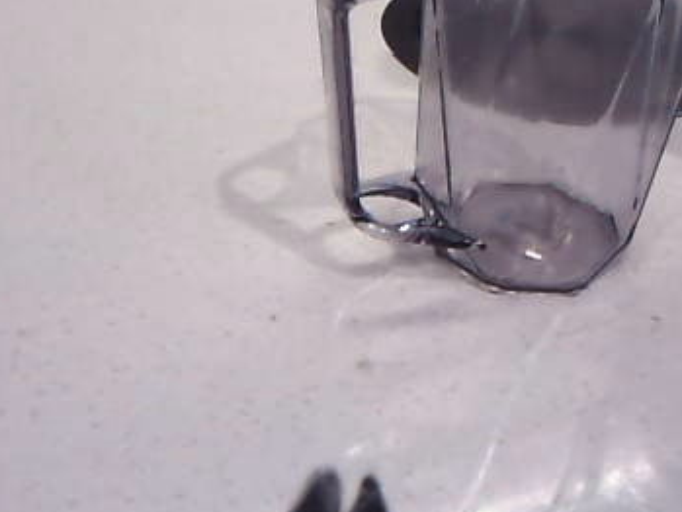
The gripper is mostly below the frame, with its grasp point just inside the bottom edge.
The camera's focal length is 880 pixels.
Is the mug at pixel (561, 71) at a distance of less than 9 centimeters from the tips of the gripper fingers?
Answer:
No.
